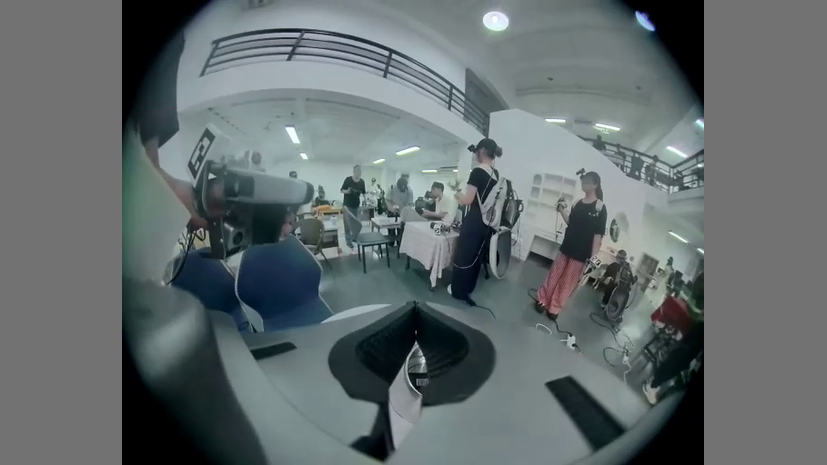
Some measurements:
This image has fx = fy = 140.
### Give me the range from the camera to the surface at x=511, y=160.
It's roughly 308 cm from the lens.

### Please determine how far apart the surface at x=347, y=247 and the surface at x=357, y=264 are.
I get 69 cm.

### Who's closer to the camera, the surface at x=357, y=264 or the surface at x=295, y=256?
The nearer one is the surface at x=295, y=256.

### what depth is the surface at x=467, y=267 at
Around 139 cm.

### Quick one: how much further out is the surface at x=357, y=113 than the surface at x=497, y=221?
About 119 cm further away.

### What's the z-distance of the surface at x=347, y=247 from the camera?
Maybe 256 cm.

